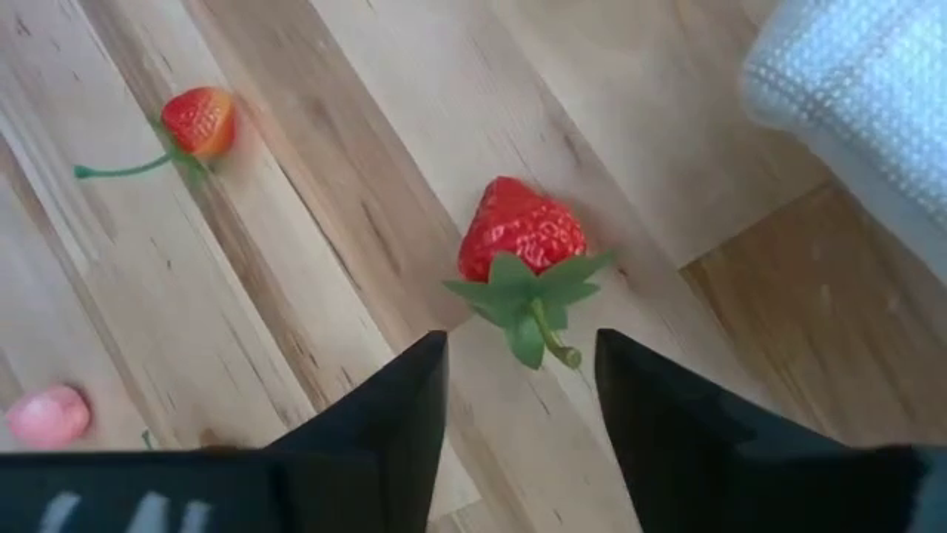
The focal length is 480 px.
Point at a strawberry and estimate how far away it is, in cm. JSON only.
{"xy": [521, 228], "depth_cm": 10.4}
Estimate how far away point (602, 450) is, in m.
0.135
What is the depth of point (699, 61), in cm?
11.2
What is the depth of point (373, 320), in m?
0.160
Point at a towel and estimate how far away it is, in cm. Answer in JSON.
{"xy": [866, 89], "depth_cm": 6.8}
